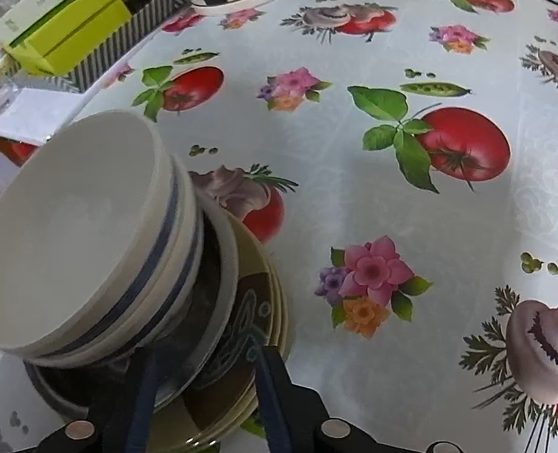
Q: How far apart, point to point, are the bowls at (81, 242) and point (233, 452)?
A: Around 126 millimeters
Q: how far is it point (168, 174) to the plates at (251, 334)
A: Around 83 millimeters
Q: How far is the bowls at (81, 242) from where the picture was taken?
A: Around 134 millimeters
Q: distance camera the plates at (251, 334)
A: Around 163 millimeters
Q: Which has the lower depth value, point (168, 174) or point (253, 13)?
A: Point (168, 174)
Q: Which is nearest the camera out of point (415, 334) and point (356, 222)?
A: Point (415, 334)
